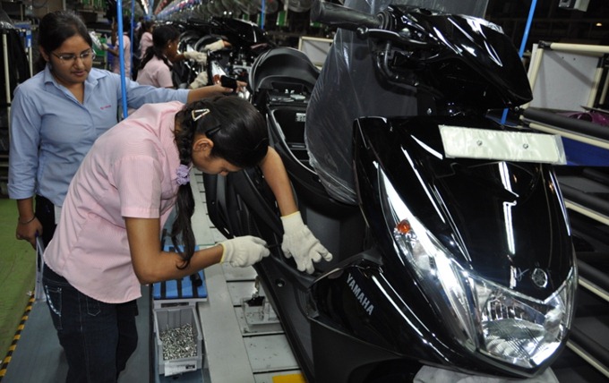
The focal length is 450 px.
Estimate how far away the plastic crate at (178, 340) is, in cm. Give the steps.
Opposite edges: (177, 305), (177, 374)
True span ≈ 32.5 cm
Span in the image = 374 − 305 = 69 px
Distance from the camera = focal length × true span / span in the image = 450 × 32.5 / 69 = 212.0 cm
